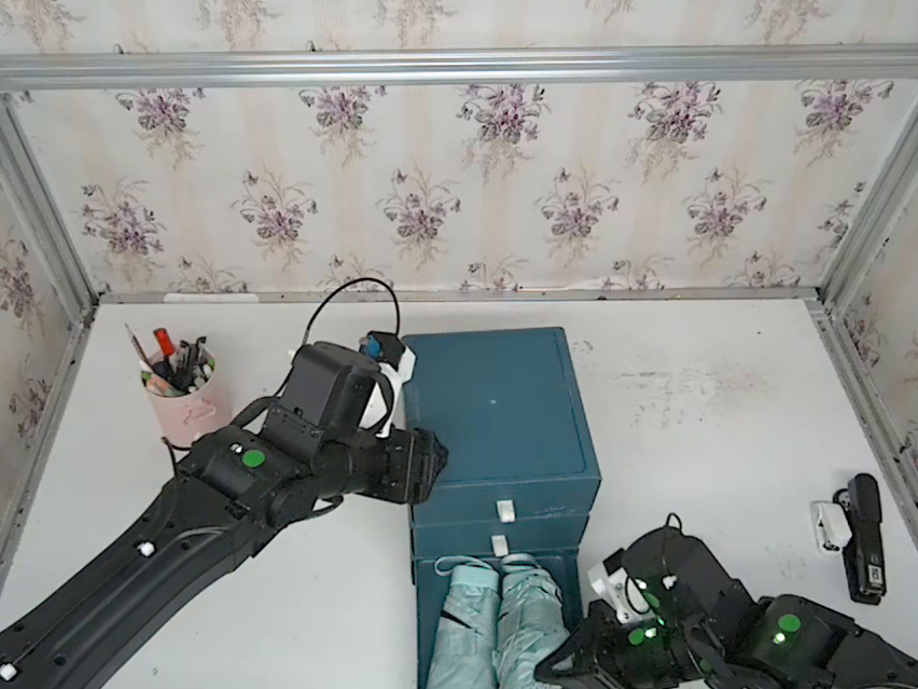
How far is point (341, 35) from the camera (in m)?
0.967
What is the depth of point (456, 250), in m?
1.214
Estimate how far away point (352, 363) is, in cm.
59.5
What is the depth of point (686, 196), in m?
1.160
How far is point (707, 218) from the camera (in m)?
1.189
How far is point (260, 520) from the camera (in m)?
0.540
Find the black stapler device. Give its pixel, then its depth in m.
(865, 559), 0.914 m
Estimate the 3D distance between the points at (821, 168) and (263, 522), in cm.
95.1
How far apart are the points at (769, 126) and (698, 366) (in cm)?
34.0
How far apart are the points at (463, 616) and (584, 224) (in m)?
0.619
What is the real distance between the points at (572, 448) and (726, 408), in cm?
42.3
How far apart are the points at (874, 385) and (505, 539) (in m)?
0.690
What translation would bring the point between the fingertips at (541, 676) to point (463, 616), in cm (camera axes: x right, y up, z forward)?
-7.1, 2.6, 10.4
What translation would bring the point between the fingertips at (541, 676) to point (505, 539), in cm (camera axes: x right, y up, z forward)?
-2.8, 11.6, 7.5
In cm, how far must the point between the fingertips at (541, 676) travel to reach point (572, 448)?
22.3
